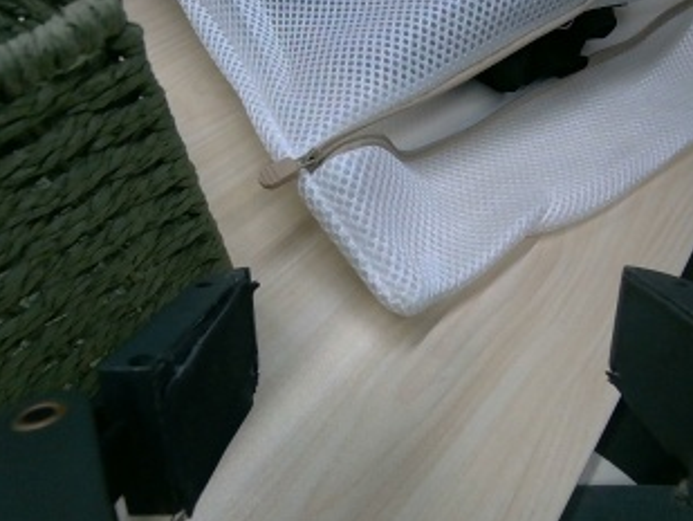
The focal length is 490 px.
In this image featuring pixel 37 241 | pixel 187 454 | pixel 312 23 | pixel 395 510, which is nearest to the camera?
pixel 187 454

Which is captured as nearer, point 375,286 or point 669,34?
point 375,286

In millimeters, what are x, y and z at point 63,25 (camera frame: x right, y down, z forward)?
(-50, -42, 92)

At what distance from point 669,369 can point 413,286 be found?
0.397 ft

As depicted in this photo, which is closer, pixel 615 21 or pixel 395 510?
pixel 395 510

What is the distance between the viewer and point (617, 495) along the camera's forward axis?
0.569ft

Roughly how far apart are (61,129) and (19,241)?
25mm

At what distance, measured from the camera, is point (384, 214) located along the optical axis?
0.654 feet

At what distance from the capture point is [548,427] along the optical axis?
0.173m

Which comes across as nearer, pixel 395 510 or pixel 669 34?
pixel 395 510

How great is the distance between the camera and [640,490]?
0.174 metres

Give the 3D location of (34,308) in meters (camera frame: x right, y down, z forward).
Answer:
(-0.071, 0.011, 0.119)

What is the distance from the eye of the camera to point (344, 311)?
199 mm

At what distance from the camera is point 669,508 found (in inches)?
6.69

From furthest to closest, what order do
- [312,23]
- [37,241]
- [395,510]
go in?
[312,23] > [395,510] > [37,241]

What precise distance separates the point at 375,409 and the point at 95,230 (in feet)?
0.355

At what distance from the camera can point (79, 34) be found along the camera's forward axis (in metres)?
0.093

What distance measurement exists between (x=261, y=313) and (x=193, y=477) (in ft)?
0.400

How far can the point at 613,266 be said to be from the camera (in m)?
0.214

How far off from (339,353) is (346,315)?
0.017 meters

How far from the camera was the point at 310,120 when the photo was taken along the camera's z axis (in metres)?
0.206

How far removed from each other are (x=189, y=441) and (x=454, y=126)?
0.705ft

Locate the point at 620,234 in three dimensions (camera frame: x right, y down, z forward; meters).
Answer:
(0.133, -0.013, 0.224)
